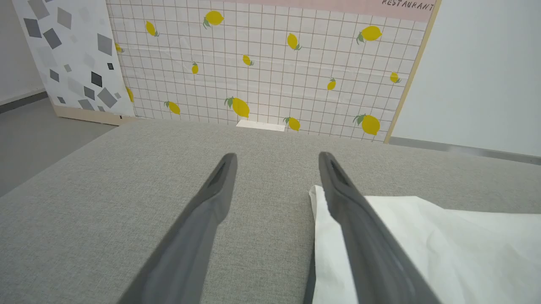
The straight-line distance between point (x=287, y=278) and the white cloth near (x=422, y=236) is 0.162 meters.
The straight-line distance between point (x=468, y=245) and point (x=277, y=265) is 0.216 meters.
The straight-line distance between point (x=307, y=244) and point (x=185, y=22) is 0.898 meters.
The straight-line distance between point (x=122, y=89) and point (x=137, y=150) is 0.837 meters.
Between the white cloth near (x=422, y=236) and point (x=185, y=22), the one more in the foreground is the white cloth near (x=422, y=236).
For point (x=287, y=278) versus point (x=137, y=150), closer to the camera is point (x=287, y=278).
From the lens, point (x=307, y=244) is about 0.218 meters away.
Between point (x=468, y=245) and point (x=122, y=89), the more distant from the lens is point (x=122, y=89).
